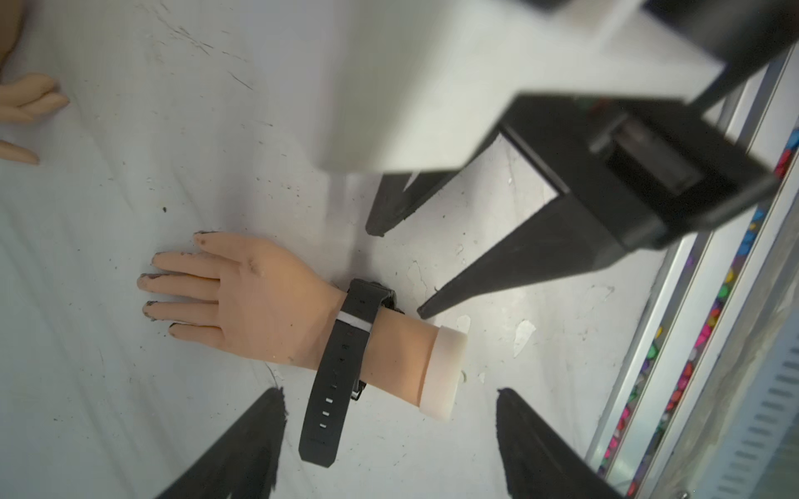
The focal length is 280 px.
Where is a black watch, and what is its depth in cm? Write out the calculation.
Pixel: (339, 385)
Opposite edges: (319, 364), (359, 379)
Apparent size = sqrt((359 - 319)^2 + (379 - 364)^2) = 43 px
Actual size ≈ 2.4 cm
Distance = focal length * actual size / apparent size = 280 * 2.4 / 43 = 15.6 cm
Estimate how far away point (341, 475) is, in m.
0.262
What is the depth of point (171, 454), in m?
0.272
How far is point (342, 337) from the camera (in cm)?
15.9
